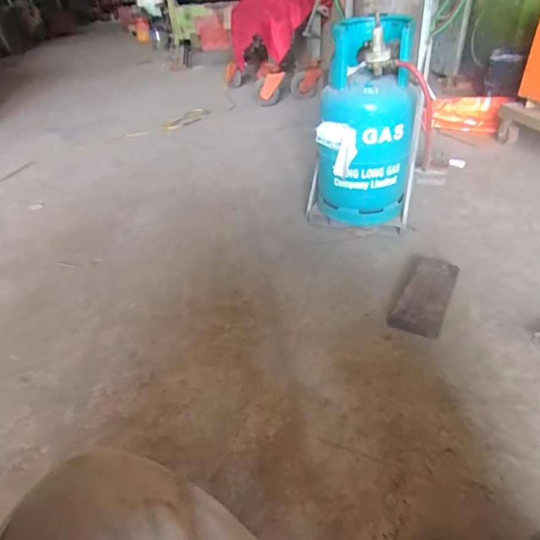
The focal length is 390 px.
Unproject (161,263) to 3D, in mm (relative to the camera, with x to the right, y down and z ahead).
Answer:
(-367, -22, 1332)

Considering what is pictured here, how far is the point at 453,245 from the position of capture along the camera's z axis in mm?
1233

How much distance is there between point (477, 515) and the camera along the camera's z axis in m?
0.64

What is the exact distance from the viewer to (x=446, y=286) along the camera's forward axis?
1.04 metres

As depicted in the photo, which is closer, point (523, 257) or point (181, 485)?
point (181, 485)

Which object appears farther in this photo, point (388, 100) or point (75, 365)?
point (388, 100)

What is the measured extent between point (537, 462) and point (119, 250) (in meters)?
1.30

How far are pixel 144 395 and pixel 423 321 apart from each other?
2.225 ft

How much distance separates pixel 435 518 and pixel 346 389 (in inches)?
11.02

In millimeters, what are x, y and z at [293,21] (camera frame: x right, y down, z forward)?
(145, -1525, 2420)

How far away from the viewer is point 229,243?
4.443 ft

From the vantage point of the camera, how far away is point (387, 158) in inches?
45.32

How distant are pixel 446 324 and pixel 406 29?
2.525 ft

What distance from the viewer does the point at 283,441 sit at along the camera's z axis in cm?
76.5

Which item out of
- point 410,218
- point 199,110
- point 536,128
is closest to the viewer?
point 410,218

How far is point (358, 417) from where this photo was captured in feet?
2.61

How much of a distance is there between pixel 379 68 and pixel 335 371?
2.550 feet

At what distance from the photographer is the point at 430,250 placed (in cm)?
122.1

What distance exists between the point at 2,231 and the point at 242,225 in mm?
949

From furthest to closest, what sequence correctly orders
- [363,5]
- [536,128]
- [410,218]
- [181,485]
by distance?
[536,128]
[410,218]
[363,5]
[181,485]

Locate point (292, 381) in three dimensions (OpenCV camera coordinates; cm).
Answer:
(5.1, 24.8, 87.5)

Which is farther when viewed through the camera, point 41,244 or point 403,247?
point 41,244

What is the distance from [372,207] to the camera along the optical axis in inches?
50.84
